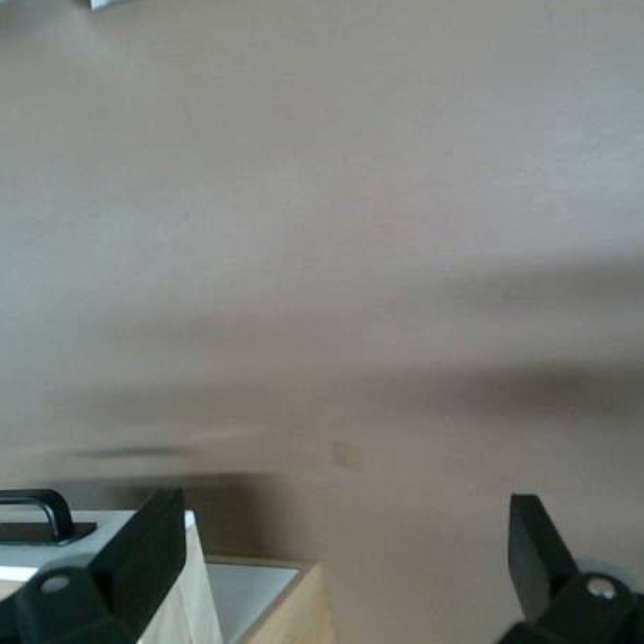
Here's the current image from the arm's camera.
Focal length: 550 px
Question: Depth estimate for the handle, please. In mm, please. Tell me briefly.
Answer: I'd estimate 391 mm.

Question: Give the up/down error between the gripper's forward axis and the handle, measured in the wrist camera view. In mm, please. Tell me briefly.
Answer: Jog 110 mm down.

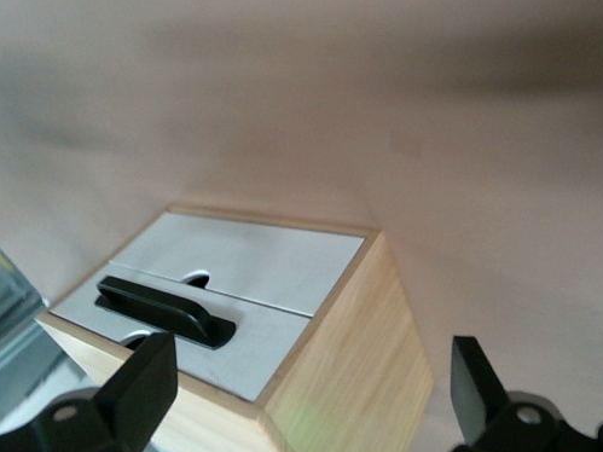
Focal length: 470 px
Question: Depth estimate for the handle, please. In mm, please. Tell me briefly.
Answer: I'd estimate 422 mm.

